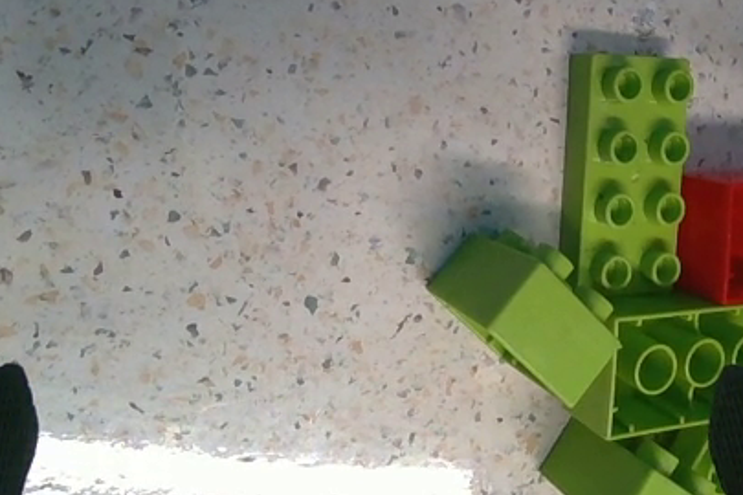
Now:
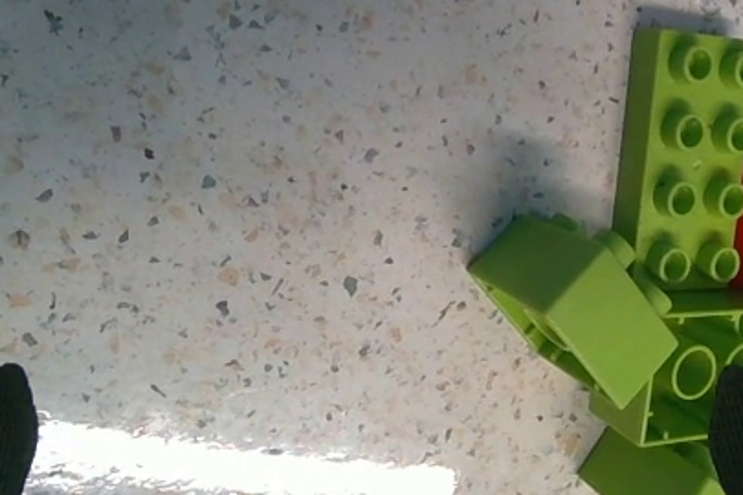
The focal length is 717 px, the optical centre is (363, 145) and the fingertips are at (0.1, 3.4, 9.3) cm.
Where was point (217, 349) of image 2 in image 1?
[189, 367]
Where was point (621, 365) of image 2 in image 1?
[566, 369]
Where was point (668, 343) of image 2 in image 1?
[611, 346]
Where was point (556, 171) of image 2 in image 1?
[502, 189]
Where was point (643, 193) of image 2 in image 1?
[584, 206]
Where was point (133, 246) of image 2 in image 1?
[107, 277]
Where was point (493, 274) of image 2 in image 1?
[443, 290]
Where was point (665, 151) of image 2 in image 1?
[602, 166]
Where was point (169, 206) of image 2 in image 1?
[138, 239]
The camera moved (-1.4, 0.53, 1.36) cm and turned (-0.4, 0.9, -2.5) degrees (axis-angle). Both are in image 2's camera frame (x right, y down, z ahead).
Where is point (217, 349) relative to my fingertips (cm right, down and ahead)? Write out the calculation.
Same point in image 1: (189, 367)
Lens distortion: small
Without the rotation = (189, 367) rotated by (0.4, -0.9, 2.5) degrees = (168, 354)
Parallax in x = 168 - 217 = -49 px
Pixels from centre = 168 - 363 = -195 px
Depth = (focal length × move right - pixels from centre × move ahead) / parallax = (717 × (-1.4) - (-195) × 1.36) / (-49) = (-1003.8 - (-265.2)) / (-49) = -738.6 / (-49) = 15.1 cm
Right of the camera = (x - centre x) × depth / focal length = (217 - 363) × 15.1 / 717 = -3.1 cm
Down from the camera = (y - centre y) × depth / focal length = (349 - 145) × 15.1 / 717 = 4.3 cm
Offset = (right, down, depth) - fingertips = (-3.1, 4.3, 15.1) - (0.1, 3.4, 9.3) = (-3.2, 0.9, 5.8) cm
Would closing now pinch that exact spot? no
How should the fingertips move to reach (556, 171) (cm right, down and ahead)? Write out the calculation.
Same point in image 1: (502, 189)
Lens distortion: small
Without the rotation = (502, 189) rotated by (0.4, -0.9, 2.5) degrees = (488, 190)
Parallax in x = 488 - 556 = -68 px
Pixels from centre = 488 - 363 = 125 px
Depth = (focal length × move right - pixels from centre × move ahead) / parallax = (717 × (-1.4) - 125 × 1.36) / (-68) = (-1003.8 - 170) / (-68) = -1173.8 / (-68) = 17.3 cm
Right of the camera = (x - centre x) × depth / focal length = (556 - 363) × 17.3 / 717 = 4.7 cm
Down from the camera = (y - centre y) × depth / focal length = (171 - 145) × 17.3 / 717 = 0.6 cm
Offset = (right, down, depth) - fingertips = (4.7, 0.6, 17.3) - (0.1, 3.4, 9.3) = (4.6, -2.8, 8.0) cm
Would closing now pinch that exact spot? no
